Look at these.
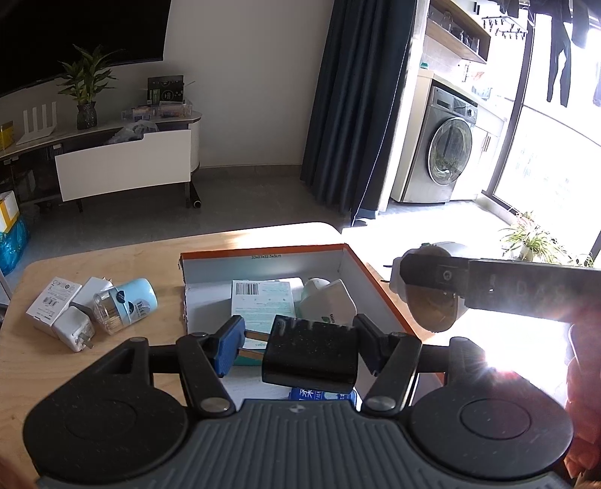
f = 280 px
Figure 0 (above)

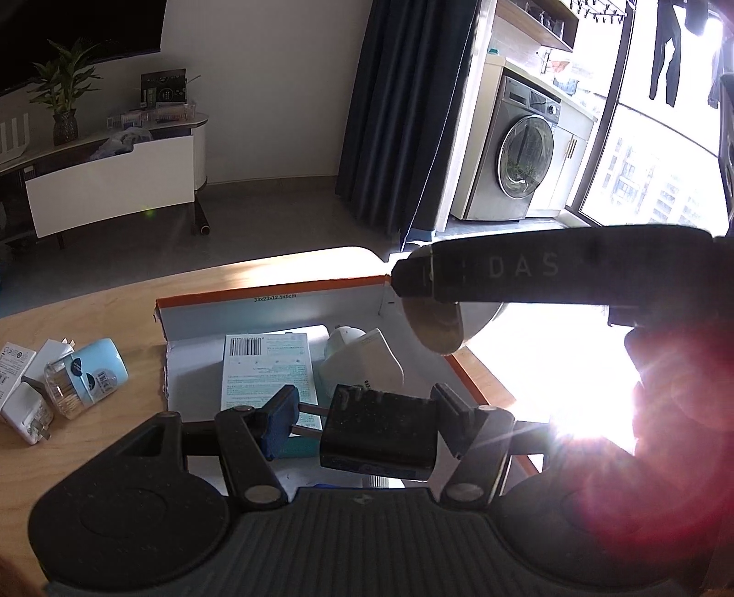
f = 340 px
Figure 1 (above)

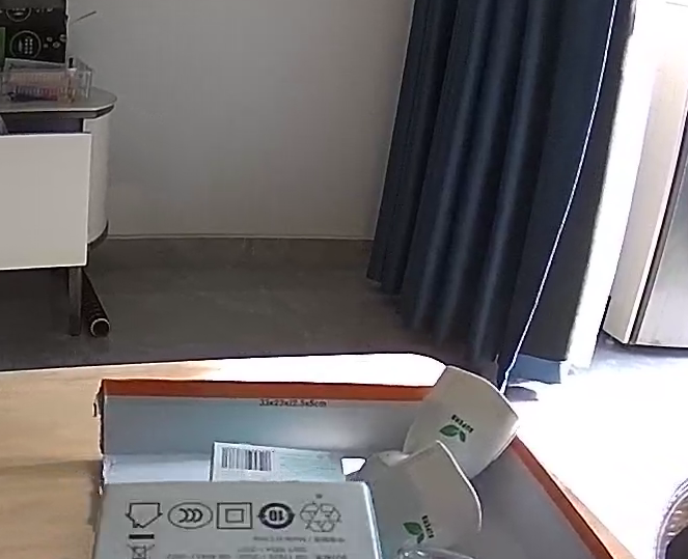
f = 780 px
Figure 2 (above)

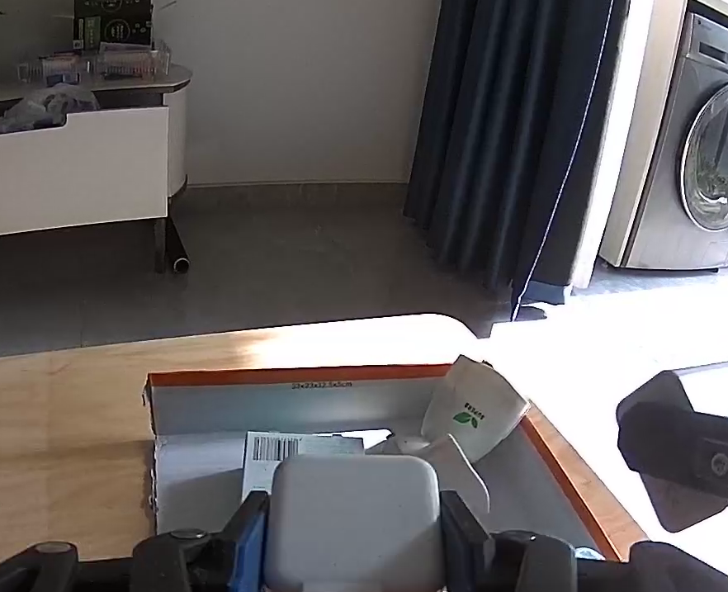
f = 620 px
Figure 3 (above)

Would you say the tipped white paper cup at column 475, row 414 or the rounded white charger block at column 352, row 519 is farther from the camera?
tipped white paper cup

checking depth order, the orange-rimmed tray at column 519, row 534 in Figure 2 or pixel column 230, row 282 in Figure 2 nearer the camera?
orange-rimmed tray at column 519, row 534 in Figure 2

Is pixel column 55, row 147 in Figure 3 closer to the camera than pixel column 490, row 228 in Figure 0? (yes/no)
yes

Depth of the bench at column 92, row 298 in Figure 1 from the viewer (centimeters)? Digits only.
30.4

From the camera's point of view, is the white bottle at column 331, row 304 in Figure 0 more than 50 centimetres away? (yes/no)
no

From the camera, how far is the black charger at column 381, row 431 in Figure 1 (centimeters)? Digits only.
11.9

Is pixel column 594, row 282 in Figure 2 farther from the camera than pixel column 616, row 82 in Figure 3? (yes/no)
yes

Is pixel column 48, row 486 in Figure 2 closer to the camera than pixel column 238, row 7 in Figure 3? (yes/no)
yes

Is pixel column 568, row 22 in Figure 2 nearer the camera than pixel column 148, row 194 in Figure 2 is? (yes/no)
yes

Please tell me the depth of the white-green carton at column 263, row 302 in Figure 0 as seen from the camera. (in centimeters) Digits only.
29.8

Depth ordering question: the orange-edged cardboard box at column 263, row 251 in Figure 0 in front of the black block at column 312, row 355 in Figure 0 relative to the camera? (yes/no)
no

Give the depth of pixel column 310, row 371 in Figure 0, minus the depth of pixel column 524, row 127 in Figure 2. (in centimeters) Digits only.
-126.8

